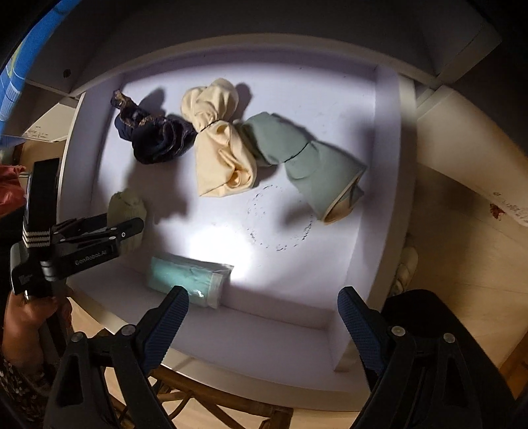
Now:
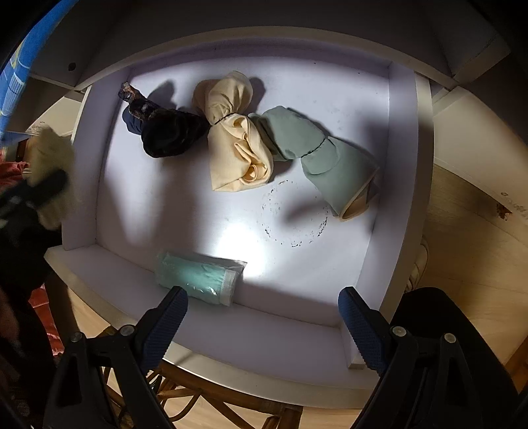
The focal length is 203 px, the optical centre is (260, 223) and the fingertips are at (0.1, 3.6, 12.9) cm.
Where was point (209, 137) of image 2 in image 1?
[196, 144]
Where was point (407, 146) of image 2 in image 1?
[390, 148]
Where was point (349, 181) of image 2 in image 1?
[331, 184]
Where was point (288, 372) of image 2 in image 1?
[273, 373]
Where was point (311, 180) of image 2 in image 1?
[294, 184]
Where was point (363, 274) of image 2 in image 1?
[350, 276]
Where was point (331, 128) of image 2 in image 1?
[315, 132]
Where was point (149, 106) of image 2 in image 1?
[139, 114]
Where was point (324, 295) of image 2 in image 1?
[311, 298]
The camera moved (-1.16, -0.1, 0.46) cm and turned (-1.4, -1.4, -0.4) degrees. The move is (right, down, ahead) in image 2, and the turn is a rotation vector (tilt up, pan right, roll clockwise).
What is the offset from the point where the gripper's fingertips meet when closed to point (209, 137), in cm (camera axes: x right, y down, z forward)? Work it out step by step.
Match in image 1: (196, 144)
Lens distortion: small
Without the rotation = (196, 144) rotated by (1.4, 1.4, 0.4) degrees = (201, 138)
Disparity in x = 201 - 209 = -8 px, too small to triangulate
Depth by eye: about 20.1 cm
Right of the camera: about -5.5 cm
Down from the camera: about -9.3 cm
From the fingertips = (right, down, depth) - fingertips = (-5.5, -9.3, 20.1) - (0.1, 3.6, 12.9) = (-5.6, -12.9, 7.2) cm
Between the fingers? no
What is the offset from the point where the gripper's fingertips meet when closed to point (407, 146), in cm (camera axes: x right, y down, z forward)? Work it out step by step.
Match in image 1: (390, 148)
Lens distortion: too large to triangulate
Depth by eye: about 14.3 cm
Right of the camera: about 13.7 cm
Down from the camera: about -7.2 cm
From the fingertips = (right, down, depth) - fingertips = (13.7, -7.2, 14.3) - (0.1, 3.6, 12.9) = (13.6, -10.8, 1.4) cm
Between the fingers? no
